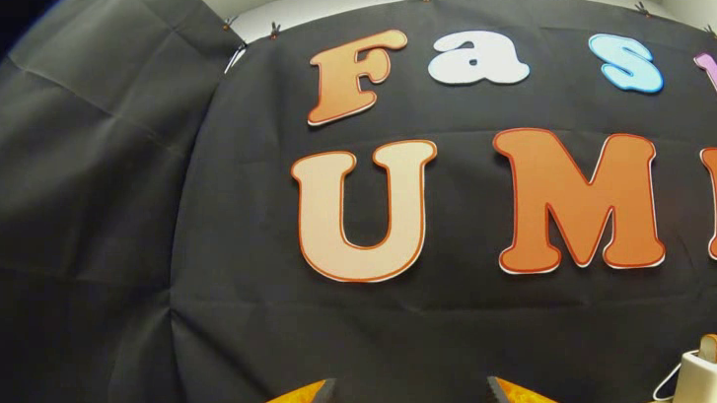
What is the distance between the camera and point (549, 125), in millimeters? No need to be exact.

About 538 mm from the camera.

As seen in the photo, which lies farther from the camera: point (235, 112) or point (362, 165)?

Point (235, 112) sits farther back.

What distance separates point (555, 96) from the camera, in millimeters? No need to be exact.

The camera is 554 mm from point (555, 96).

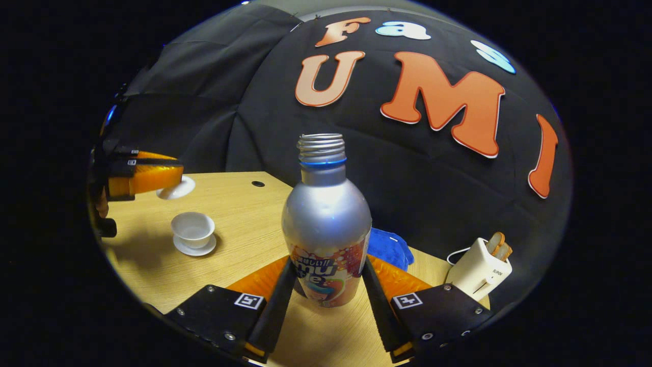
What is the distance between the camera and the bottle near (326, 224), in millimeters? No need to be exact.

About 81 mm from the camera.

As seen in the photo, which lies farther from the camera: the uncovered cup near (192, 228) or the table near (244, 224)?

The table sits farther back.

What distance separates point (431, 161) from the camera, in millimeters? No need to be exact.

The camera is 334 mm from point (431, 161).

